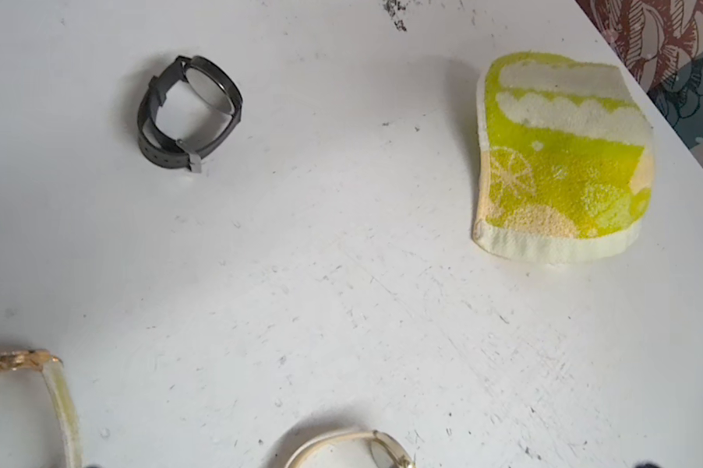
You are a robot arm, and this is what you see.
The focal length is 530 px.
the yellow-green cloth breadth - 12.1 cm
